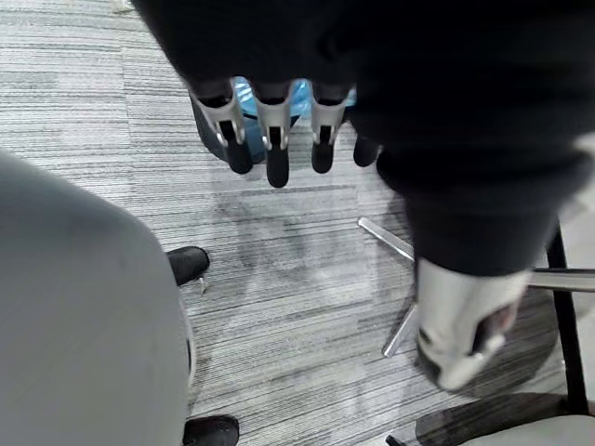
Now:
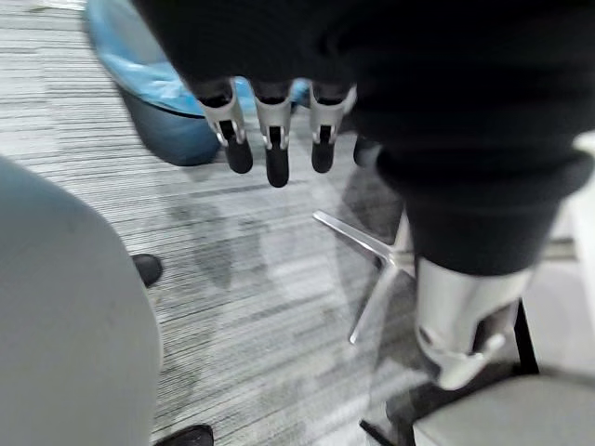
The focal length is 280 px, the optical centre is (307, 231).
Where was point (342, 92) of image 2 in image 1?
on the gripper
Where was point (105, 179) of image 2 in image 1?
[167, 173]
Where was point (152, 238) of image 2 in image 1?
[203, 231]
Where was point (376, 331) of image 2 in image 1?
[412, 346]
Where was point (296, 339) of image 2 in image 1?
[328, 345]
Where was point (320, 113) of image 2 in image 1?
on the gripper
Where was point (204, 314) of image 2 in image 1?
[242, 309]
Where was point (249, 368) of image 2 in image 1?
[281, 367]
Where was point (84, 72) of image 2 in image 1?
[159, 72]
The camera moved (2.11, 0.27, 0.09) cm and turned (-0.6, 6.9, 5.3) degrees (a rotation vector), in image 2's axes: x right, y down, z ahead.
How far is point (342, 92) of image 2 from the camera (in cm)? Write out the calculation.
Same point in image 1: it moves with the camera, so can't triangulate
Estimated depth ≈ 12.3 cm
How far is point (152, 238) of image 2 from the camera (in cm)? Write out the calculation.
Same point in image 1: (203, 231)
Lens distortion: small
Without the rotation = (203, 231) rotated by (0.6, -6.9, -5.3) degrees = (163, 240)
Disparity in x = 163 − 152 = 11 px
Pixels from centre = 163 − 307 = -144 px
Depth = (focal length × move right − pixels from centre × move ahead) ÷ disparity = (280 × 2.11 − (-144) × 0.09) ÷ 11 = (590.8 − (-12.96)) ÷ 11 = 603.76 ÷ 11 = 54.9 cm
